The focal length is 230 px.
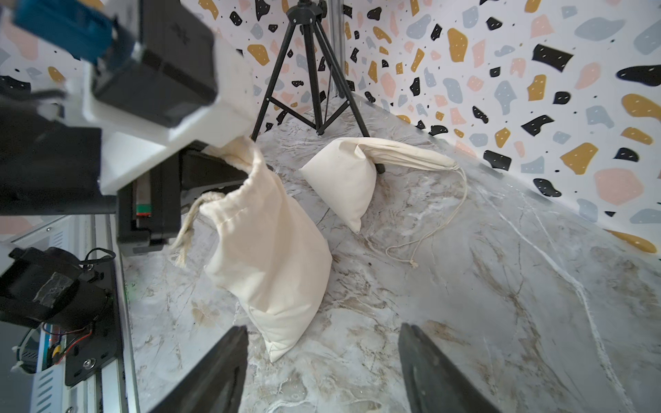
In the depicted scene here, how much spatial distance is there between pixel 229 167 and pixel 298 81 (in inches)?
26.04

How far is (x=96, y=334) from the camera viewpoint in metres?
0.365

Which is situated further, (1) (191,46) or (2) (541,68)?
(2) (541,68)

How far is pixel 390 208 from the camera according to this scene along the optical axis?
46.6 cm

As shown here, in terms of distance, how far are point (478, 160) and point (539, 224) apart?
17.7cm

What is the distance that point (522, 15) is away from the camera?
36.9cm

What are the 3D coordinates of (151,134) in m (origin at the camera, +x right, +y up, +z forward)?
(-0.068, 0.026, 0.090)

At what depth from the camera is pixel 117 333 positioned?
36.5 centimetres

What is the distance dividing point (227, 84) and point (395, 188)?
45.1 centimetres

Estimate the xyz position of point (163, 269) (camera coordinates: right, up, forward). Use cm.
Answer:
(-30.5, -11.3, 43.4)

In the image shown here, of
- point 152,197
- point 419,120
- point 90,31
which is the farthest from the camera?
point 419,120

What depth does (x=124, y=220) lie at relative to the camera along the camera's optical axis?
0.120 m

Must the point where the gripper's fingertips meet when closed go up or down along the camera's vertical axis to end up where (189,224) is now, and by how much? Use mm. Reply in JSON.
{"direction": "up", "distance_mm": 40}

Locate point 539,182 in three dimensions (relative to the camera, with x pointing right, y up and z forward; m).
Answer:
(0.424, 0.042, 0.457)

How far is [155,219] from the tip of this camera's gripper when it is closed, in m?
0.107

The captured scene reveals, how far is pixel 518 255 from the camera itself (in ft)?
1.246

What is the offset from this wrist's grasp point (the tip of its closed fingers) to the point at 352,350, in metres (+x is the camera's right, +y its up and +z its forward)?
(0.037, -0.140, 0.229)

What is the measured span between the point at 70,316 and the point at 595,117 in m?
0.851

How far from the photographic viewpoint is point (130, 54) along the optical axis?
0.066 m

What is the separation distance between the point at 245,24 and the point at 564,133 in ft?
2.292

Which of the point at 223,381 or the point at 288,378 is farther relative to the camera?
the point at 288,378

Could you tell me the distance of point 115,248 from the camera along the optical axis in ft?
1.553

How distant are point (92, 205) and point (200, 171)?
0.057 metres

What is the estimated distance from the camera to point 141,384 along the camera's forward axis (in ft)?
1.071

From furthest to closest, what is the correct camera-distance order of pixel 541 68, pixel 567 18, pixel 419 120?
pixel 419 120 > pixel 541 68 > pixel 567 18

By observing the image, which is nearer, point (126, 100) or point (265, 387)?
point (126, 100)

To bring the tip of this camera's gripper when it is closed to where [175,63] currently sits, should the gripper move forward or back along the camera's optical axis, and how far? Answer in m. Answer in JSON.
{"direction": "back", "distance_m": 0.023}
